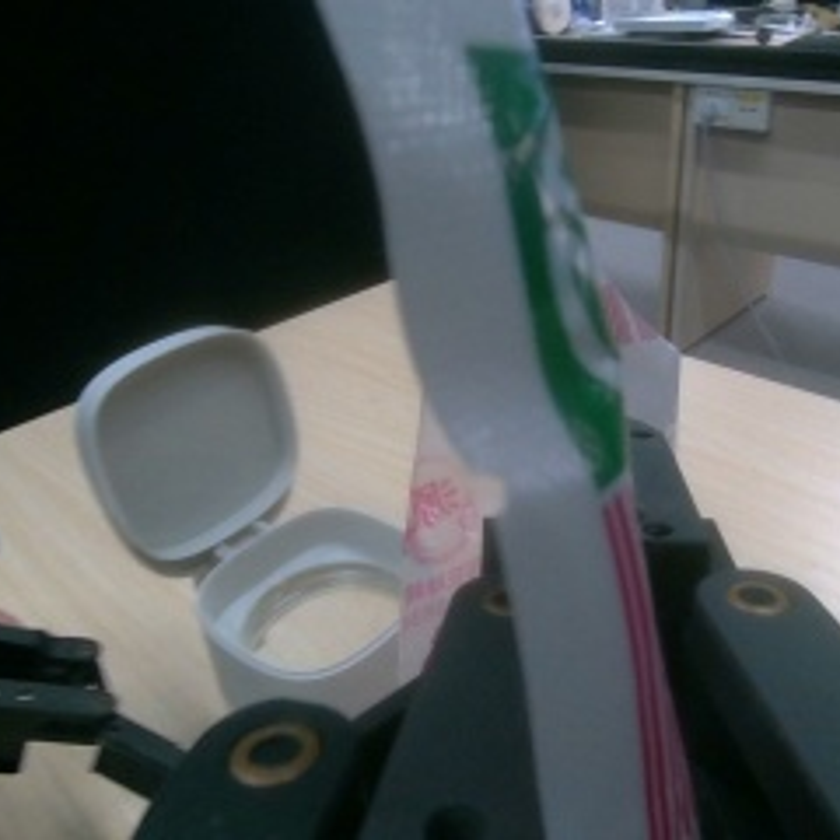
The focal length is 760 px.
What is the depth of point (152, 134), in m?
0.788
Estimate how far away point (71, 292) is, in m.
0.780
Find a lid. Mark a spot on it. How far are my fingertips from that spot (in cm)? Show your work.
Where the fingertips would meet: at (577, 464), depth: about 11.2 cm
Lid: at (187, 432), depth: about 26.0 cm
Ahead = object depth - fingertip depth = 26.0 - 11.2 = 14.8 cm
Right of the fingertips: about -12.2 cm
Down from the fingertips: about -0.2 cm
Straight-line distance = sqrt(ahead^2 + right^2 + down^2) = sqrt(14.8^2 + (-12.2)^2 + (-0.2)^2) = 19.2 cm
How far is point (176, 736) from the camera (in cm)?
33.0
